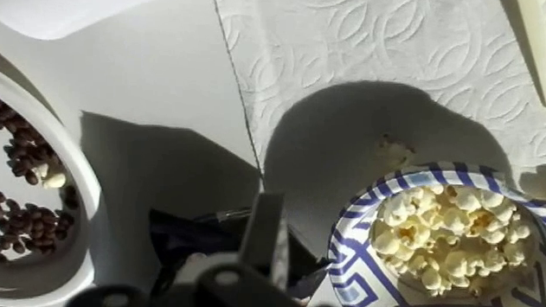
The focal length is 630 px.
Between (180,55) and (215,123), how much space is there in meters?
0.05

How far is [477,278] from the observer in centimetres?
39.9

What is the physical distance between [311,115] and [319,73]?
0.03 m

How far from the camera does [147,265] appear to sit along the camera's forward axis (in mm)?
496

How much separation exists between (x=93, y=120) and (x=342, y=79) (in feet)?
0.56

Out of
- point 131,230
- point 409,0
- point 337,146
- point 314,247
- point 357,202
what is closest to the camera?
point 409,0

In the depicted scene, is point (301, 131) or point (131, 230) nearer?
point (301, 131)

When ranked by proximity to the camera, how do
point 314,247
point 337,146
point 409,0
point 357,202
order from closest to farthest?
1. point 409,0
2. point 357,202
3. point 337,146
4. point 314,247

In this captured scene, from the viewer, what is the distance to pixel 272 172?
416 mm

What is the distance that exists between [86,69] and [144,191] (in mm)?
94

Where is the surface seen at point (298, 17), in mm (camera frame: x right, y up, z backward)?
(15, 76, -351)

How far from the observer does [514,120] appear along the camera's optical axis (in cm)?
35.0

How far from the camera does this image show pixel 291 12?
35.1 centimetres

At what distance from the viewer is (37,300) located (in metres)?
0.52

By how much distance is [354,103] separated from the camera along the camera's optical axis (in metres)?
0.37

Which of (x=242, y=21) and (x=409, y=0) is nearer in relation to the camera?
(x=409, y=0)

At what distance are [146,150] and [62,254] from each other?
128mm

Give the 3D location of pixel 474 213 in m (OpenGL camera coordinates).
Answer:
(0.122, -0.036, -0.375)

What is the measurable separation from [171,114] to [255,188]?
2.88 inches

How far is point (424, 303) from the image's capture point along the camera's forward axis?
1.358ft

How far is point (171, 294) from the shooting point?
0.407 feet

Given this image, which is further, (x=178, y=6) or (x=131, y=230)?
(x=131, y=230)

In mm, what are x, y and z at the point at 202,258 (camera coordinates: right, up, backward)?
(-43, -65, -402)
